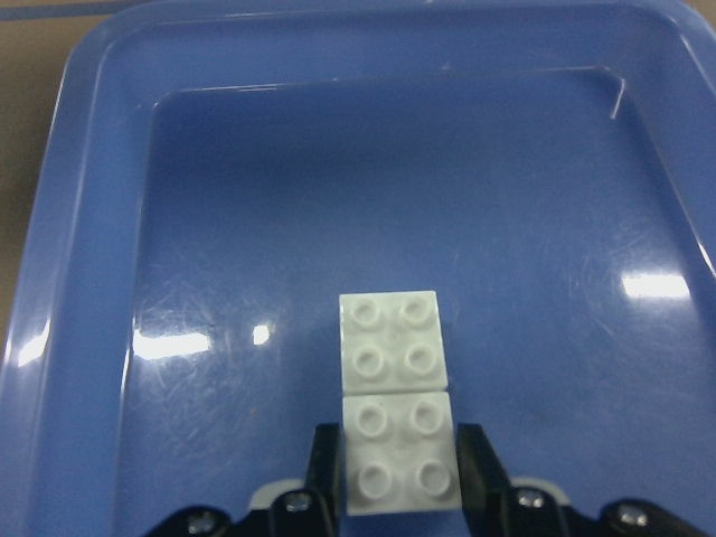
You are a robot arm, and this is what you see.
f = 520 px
<question>How far from the camera would you say the blue tray @ (67,281) is in cm? Round it. Reply in plain English.</question>
<answer>About 17 cm from the camera.</answer>
<question>I want to know how far the surface at (283,135) is from the camera. Measure in cm. Round it. Reply in plain English.</question>
<answer>Depth: 23 cm.</answer>
<question>What is the distance between the camera and the surface at (107,273) in cm? Round it. Reply in plain English.</question>
<answer>That's 19 cm.</answer>
